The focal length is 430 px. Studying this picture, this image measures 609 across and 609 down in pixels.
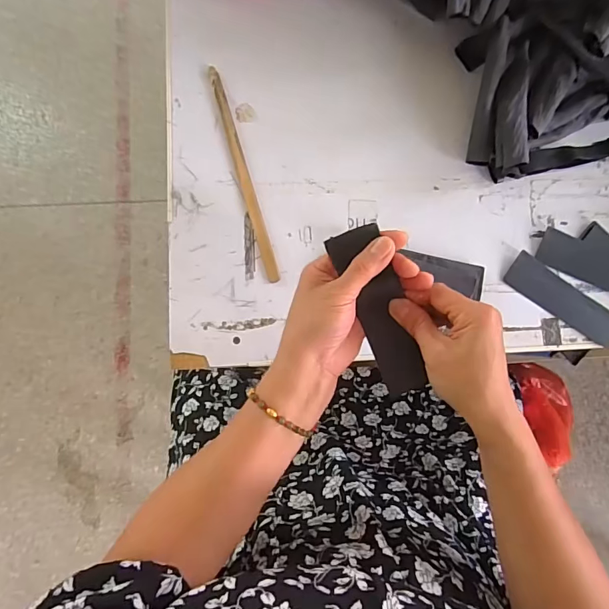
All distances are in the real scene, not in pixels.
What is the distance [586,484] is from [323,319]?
129.5 centimetres

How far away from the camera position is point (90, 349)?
1268 mm

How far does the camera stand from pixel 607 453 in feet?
3.853

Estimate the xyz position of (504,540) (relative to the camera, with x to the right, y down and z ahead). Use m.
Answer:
(0.166, 0.196, 0.329)

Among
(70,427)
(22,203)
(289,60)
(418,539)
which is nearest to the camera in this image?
(418,539)

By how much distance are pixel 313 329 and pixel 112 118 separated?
4.520 feet

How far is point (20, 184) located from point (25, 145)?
0.123 meters

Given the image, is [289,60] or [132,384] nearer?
[289,60]

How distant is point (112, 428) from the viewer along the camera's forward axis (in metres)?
1.219

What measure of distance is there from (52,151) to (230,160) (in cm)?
114.5

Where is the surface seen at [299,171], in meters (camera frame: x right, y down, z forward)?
(-0.004, -0.155, 0.521)

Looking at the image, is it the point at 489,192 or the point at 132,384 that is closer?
the point at 489,192

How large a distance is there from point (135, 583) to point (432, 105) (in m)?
0.560

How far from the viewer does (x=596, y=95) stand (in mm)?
522

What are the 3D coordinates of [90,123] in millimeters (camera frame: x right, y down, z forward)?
(-645, -548, 1429)

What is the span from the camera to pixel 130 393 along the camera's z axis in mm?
1244

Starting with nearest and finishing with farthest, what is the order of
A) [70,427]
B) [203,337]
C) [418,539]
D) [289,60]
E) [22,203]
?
[418,539] < [203,337] < [289,60] < [70,427] < [22,203]

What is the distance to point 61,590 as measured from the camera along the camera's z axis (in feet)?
0.972

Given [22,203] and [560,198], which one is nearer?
[560,198]

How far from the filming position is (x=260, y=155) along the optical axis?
0.524 meters

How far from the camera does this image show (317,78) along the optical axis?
1.772ft

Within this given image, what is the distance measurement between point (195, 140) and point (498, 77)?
0.354 meters

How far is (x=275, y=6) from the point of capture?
0.559 m
